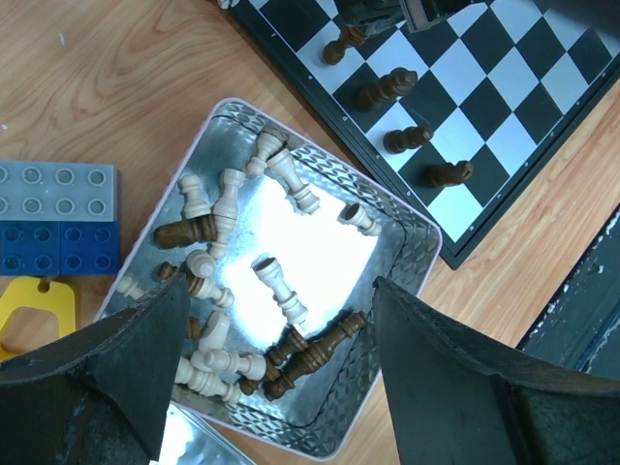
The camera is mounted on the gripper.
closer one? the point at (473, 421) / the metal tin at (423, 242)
The point at (473, 421)

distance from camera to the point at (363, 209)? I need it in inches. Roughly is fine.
12in

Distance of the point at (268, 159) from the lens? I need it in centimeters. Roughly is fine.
28cm

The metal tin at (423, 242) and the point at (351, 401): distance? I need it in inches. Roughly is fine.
5in

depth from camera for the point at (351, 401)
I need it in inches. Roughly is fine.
11in

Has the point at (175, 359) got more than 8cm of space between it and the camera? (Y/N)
Y

